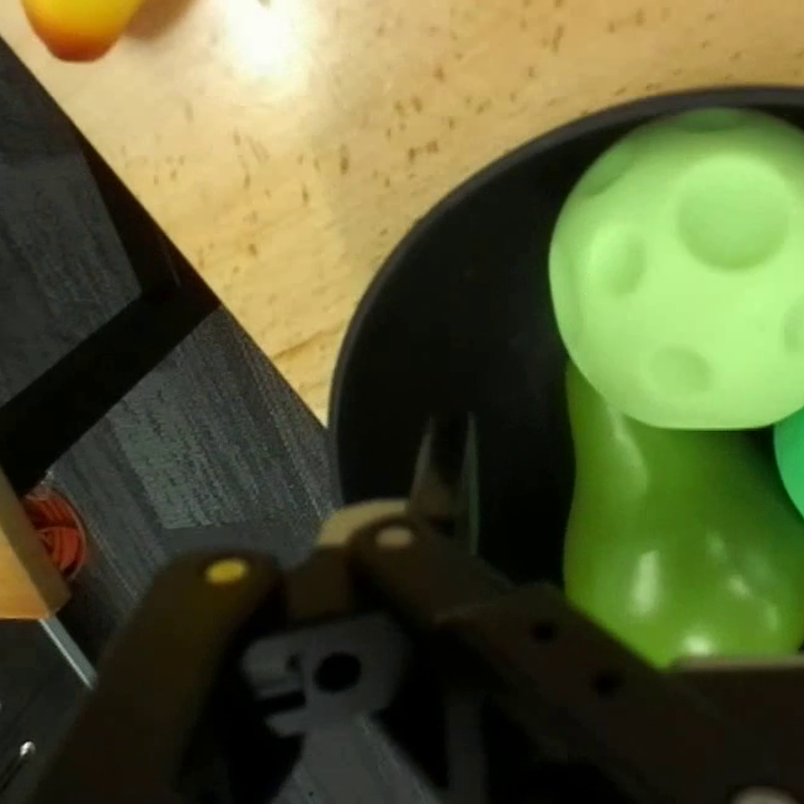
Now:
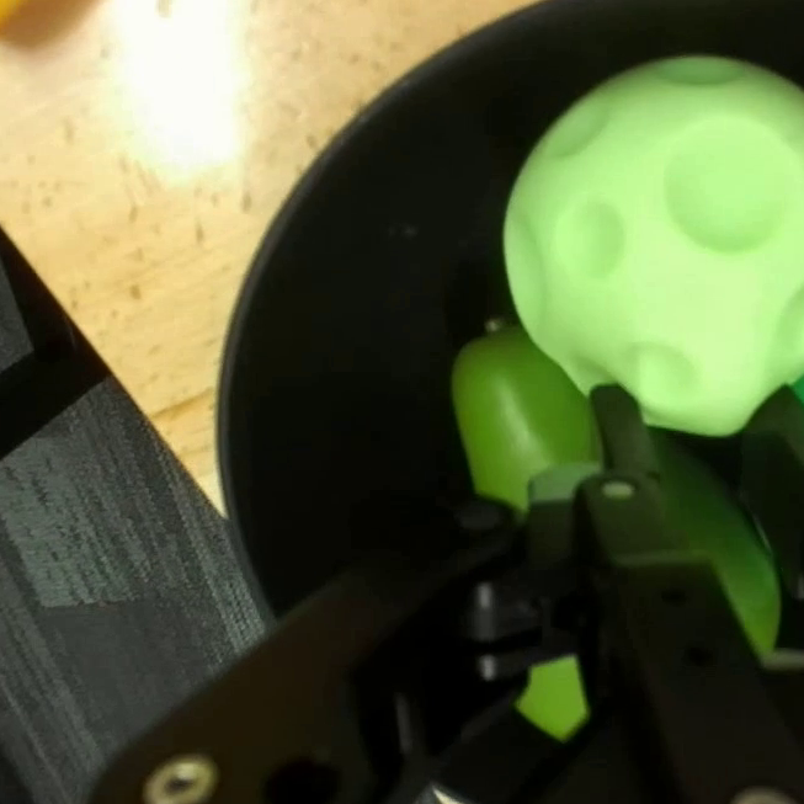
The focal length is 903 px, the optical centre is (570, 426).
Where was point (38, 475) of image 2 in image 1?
[152, 408]
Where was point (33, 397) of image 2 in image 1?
[146, 336]
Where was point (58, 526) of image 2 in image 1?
[173, 454]
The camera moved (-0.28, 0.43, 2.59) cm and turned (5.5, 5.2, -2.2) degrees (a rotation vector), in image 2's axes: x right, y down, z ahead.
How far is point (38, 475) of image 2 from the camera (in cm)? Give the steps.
Match in image 1: (152, 408)
Lens distortion: small
Corrected for the turn = (152, 408) rotated by (-5.5, -5.2, 2.2) degrees = (46, 478)
Shift in x = 46 - 38 = 8 px, too small to triangulate
Estimated depth ~ 133.4 cm
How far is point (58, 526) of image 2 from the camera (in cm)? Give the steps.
Match in image 1: (173, 454)
Lens distortion: small
Corrected for the turn = (173, 454) rotated by (-5.5, -5.2, 2.2) degrees = (65, 527)
Shift in x = 65 - 58 = 7 px, too small to triangulate
Estimated depth ~ 137.1 cm
